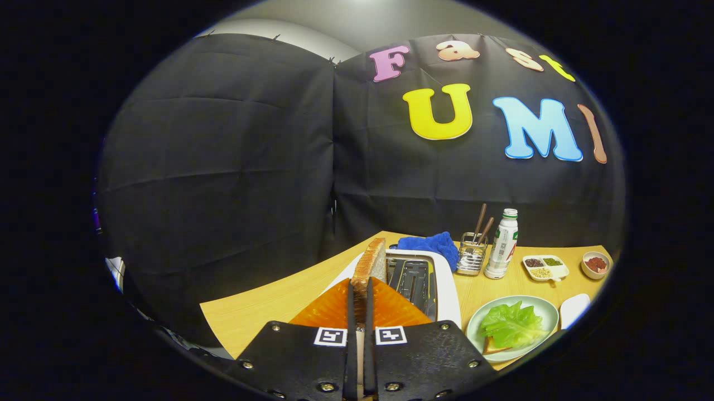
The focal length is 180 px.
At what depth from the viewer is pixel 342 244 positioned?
1.03 metres

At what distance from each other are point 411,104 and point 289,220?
2.638 ft

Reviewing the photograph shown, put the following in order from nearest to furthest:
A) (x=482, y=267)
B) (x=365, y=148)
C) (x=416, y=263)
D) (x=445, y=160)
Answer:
(x=416, y=263)
(x=482, y=267)
(x=445, y=160)
(x=365, y=148)

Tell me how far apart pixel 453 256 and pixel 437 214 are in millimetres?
294

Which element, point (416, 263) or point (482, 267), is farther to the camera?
point (482, 267)

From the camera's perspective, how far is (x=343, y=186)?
95.3cm

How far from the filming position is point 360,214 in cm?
91.8

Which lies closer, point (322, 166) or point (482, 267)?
point (482, 267)

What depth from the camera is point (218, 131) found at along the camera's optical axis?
45.6 cm

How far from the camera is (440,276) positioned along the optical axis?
0.542ft

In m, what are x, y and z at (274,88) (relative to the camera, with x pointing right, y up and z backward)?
(-0.398, 0.627, -0.585)

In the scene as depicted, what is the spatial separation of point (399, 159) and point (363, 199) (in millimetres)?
284

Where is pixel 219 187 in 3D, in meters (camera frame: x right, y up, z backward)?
(-0.511, 0.084, -0.507)

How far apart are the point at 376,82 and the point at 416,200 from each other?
731mm

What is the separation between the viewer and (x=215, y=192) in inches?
19.54

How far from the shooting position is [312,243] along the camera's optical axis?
90.2 centimetres

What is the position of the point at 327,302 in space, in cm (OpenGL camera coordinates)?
(-2.1, -6.7, -9.7)

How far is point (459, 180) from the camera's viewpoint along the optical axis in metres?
0.60

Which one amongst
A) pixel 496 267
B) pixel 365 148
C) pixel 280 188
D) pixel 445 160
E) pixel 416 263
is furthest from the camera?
pixel 365 148

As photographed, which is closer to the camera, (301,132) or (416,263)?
(416,263)

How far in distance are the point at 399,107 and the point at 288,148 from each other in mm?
540

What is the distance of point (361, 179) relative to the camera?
2.879ft

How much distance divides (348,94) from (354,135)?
31.4 centimetres
